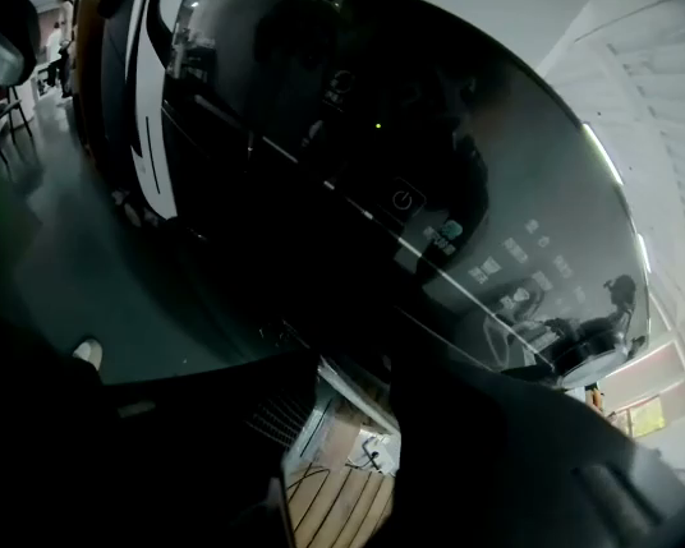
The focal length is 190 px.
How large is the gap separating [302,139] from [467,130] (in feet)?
0.249

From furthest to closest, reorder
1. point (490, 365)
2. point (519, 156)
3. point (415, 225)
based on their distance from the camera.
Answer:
point (490, 365) > point (415, 225) > point (519, 156)

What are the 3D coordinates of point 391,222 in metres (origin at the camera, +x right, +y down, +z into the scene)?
(0.024, -0.025, 0.090)

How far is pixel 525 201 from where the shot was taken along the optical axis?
2.15 inches

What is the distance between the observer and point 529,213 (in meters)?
0.056

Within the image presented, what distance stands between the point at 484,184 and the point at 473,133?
0.021 m

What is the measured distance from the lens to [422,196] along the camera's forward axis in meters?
0.076

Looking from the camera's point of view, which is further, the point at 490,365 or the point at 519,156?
the point at 490,365

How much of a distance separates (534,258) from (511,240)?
0.052ft

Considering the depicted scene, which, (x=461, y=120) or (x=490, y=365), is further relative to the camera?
(x=490, y=365)

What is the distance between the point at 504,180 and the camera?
0.055 meters

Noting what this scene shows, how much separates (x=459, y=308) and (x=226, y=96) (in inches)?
7.61

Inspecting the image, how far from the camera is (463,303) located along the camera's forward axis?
98 mm

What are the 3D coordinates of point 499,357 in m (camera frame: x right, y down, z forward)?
(0.110, 0.062, 0.109)

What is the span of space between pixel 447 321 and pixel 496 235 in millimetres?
62

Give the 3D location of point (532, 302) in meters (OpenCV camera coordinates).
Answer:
(0.101, 0.017, 0.077)

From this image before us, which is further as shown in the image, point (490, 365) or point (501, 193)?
point (490, 365)

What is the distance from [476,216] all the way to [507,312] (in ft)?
0.205

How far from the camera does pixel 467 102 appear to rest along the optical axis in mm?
46

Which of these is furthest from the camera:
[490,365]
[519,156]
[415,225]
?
[490,365]

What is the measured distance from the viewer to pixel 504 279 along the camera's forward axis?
0.078 meters

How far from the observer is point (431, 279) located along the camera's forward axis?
99 millimetres

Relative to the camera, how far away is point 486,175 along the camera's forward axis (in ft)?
0.191
